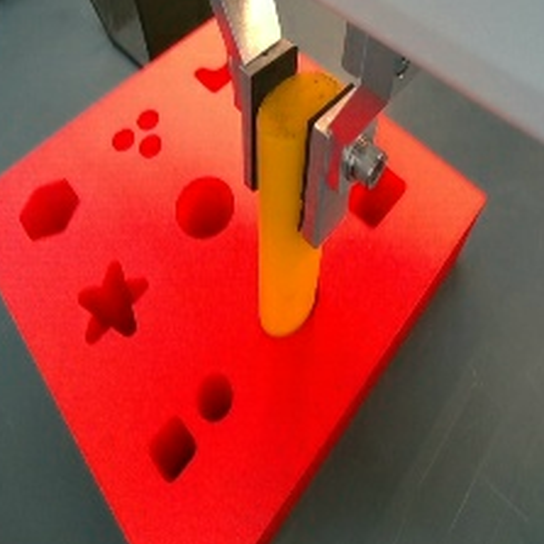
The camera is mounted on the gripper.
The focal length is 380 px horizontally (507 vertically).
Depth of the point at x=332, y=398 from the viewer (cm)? 17.8 centimeters
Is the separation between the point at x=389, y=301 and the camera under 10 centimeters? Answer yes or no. no
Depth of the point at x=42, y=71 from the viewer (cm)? 36.5 centimeters
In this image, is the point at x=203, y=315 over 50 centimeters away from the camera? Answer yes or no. no
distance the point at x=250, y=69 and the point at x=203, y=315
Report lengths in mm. 102 millimeters
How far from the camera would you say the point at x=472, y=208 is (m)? 0.222 meters
